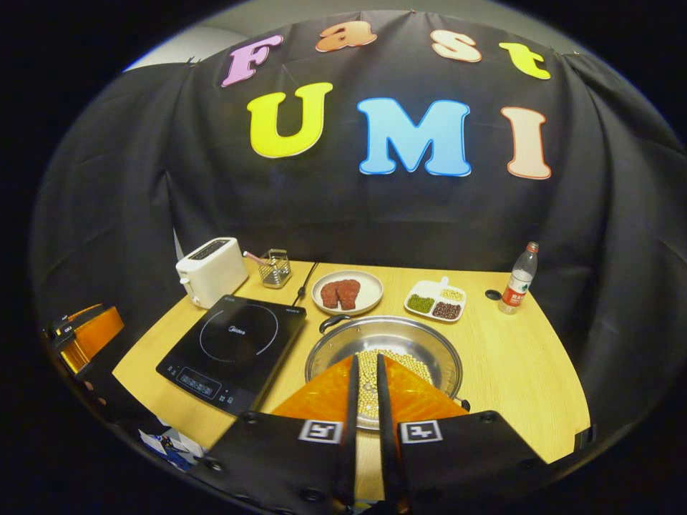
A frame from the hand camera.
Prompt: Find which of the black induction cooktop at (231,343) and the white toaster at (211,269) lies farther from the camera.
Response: The white toaster.

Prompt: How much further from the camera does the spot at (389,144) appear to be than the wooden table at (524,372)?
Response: Roughly 292 mm.

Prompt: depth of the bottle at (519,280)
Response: Roughly 453 mm.

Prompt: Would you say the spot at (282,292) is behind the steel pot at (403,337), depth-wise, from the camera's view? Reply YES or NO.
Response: YES.

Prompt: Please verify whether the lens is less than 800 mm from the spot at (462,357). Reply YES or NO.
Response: YES.

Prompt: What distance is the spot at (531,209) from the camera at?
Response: Roughly 565 mm.

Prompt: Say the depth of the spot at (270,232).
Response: Roughly 855 mm.

